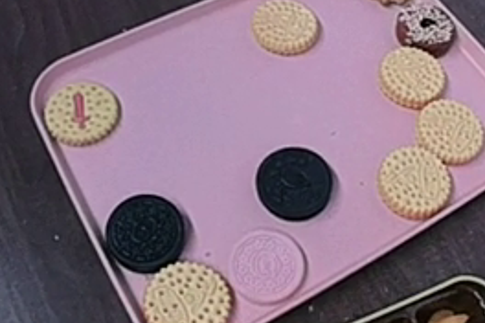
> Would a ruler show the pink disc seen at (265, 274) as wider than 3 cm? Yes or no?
yes
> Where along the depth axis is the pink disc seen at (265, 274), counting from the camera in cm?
34.6
